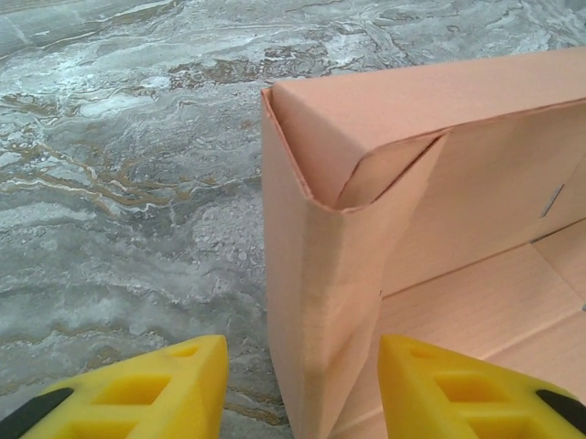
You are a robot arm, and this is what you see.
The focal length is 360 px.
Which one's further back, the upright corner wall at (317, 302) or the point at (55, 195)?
The point at (55, 195).
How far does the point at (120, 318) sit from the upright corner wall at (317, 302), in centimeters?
10.3 cm.
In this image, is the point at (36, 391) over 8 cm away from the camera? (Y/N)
Y.
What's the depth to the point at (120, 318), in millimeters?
139 mm.
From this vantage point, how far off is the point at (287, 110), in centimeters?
7.2 cm.
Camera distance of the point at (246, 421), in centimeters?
12.6 cm.
